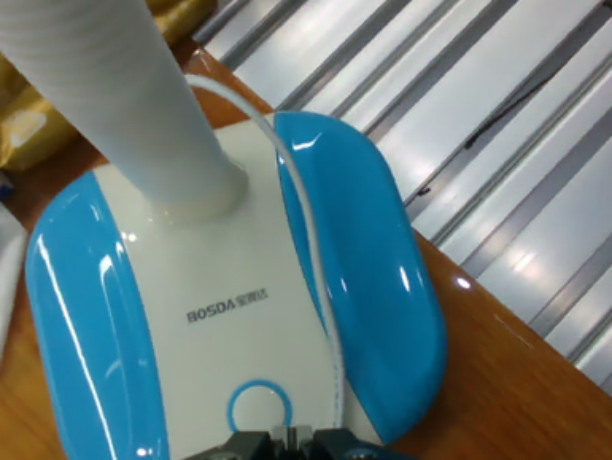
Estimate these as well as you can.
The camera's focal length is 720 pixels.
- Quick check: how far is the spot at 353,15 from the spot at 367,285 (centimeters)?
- Approximately 14.8 centimeters
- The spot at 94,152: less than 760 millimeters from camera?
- Yep
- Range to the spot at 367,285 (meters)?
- Approximately 0.303 meters
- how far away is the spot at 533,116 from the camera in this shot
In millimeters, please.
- Approximately 350 millimeters
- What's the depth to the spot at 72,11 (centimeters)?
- Approximately 16.3 centimeters
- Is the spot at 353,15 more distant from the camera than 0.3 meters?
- Yep
